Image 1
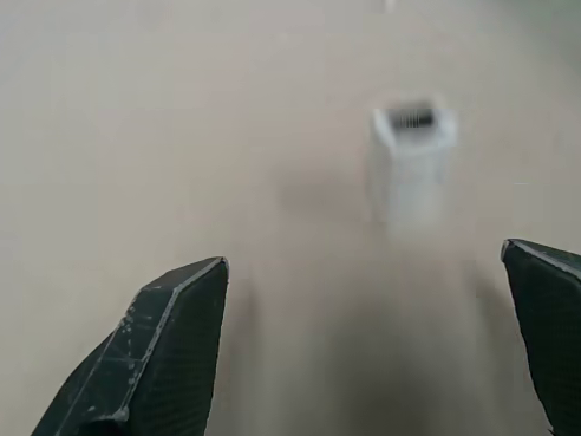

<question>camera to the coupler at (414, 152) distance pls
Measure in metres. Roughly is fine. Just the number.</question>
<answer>0.12</answer>
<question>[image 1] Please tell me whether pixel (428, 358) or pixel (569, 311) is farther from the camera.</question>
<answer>pixel (428, 358)</answer>
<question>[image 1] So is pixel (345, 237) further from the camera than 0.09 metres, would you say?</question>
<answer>yes</answer>
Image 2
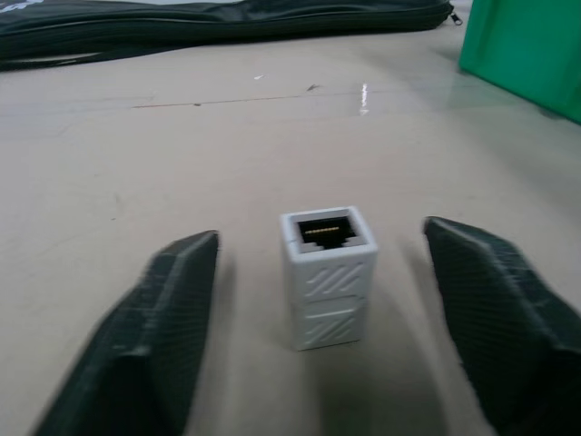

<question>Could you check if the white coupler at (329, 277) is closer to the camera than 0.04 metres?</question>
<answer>no</answer>
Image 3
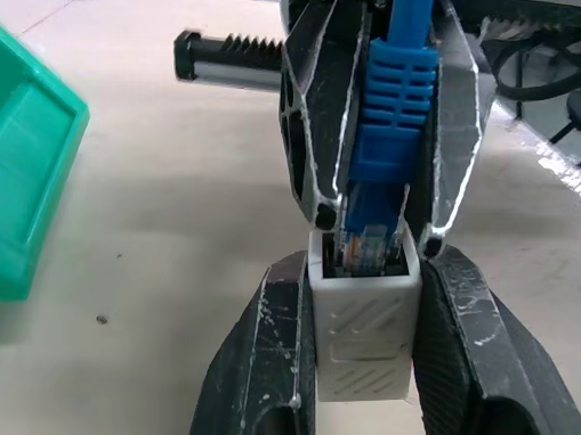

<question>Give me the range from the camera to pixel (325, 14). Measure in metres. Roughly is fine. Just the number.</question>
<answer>0.10</answer>
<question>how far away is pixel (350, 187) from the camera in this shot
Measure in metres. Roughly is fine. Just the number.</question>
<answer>0.08</answer>
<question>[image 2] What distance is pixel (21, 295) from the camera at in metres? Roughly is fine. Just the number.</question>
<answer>0.10</answer>
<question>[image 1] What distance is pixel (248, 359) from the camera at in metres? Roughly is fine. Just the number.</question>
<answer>0.11</answer>
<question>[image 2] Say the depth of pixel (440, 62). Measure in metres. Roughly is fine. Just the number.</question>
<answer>0.29</answer>
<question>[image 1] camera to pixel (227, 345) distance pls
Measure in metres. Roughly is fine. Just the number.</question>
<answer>0.11</answer>
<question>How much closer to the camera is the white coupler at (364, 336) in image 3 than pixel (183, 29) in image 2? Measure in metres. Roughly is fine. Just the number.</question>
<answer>0.24</answer>
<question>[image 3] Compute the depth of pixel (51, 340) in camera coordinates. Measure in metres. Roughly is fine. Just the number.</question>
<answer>0.13</answer>
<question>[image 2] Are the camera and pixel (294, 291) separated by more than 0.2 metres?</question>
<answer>no</answer>
